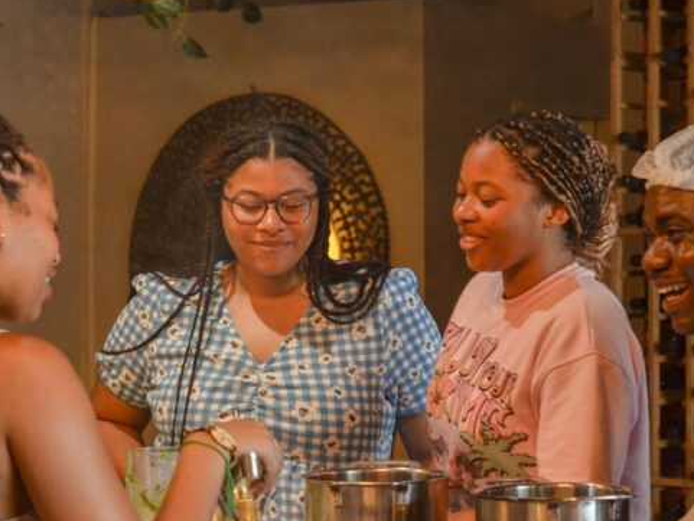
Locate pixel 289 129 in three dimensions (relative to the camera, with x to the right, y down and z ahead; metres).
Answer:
(-0.11, -0.24, 3.37)

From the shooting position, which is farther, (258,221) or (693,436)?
(693,436)

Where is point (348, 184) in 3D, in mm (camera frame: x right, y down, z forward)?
(6, -284, 6862)

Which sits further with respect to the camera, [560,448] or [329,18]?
[329,18]

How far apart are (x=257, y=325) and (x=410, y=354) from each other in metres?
0.28

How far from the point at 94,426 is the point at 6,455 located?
9cm

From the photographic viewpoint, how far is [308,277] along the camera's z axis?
3.35 meters

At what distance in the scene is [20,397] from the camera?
1904mm

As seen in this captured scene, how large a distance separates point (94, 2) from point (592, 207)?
447 centimetres

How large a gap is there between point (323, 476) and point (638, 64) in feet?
11.0

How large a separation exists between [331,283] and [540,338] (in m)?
0.60

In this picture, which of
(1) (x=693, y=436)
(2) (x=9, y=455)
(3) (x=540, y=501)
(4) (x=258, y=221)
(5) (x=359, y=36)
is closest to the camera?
(2) (x=9, y=455)

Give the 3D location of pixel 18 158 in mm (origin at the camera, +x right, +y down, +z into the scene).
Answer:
(-362, -113, 2056)

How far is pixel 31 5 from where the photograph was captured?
6998 millimetres

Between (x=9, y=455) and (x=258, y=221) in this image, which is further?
(x=258, y=221)

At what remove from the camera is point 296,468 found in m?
3.23

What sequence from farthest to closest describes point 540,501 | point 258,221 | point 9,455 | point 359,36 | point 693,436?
1. point 359,36
2. point 693,436
3. point 258,221
4. point 540,501
5. point 9,455

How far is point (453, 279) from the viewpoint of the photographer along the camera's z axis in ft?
22.5

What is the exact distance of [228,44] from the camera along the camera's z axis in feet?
23.2

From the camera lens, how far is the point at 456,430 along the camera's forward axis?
2.98 metres

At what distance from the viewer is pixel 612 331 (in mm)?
2822

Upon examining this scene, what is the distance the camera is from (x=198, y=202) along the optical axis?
6.99 meters

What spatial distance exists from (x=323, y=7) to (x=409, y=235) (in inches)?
36.3
